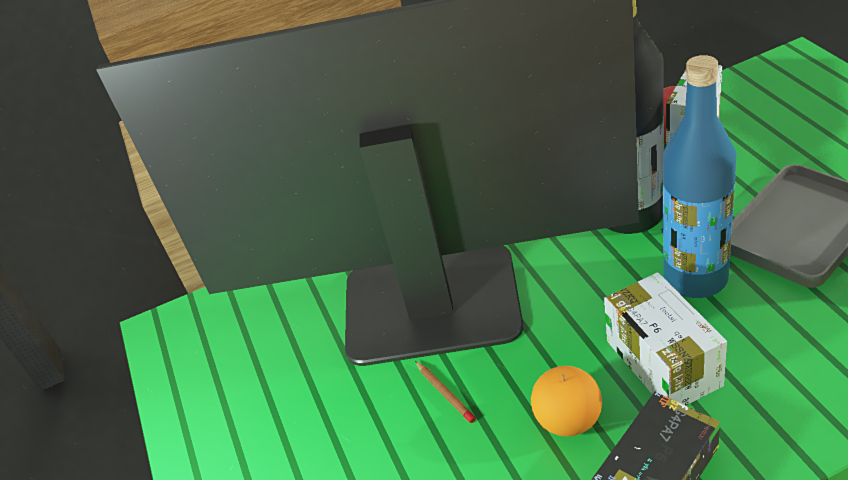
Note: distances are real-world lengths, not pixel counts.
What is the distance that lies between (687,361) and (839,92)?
61.3 cm

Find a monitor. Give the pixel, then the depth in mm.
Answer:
(394, 156), 932 mm

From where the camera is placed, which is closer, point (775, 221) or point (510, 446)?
point (510, 446)

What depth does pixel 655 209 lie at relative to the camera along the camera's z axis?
113.9cm

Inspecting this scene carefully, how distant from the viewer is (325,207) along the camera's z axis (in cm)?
100.8

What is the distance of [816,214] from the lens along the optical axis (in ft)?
3.662

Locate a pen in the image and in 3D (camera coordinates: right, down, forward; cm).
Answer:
[446, 393], at (2.6, 17.4, 101.0)

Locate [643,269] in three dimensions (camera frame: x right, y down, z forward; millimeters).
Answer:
(273, 37, 1106)

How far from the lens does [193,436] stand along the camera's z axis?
1044 mm

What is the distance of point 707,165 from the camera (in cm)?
92.8

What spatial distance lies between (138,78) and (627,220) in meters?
0.563

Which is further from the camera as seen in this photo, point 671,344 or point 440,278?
point 440,278

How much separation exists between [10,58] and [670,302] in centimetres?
372.2

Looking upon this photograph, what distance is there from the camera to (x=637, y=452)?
868mm

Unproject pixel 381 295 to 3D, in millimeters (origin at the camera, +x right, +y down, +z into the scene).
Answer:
(-55, 71, 1143)

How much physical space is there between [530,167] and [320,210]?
24.1 centimetres

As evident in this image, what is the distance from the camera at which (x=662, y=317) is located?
94.7 cm

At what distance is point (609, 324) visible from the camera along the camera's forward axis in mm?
1003

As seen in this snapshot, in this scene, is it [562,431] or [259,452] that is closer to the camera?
[562,431]
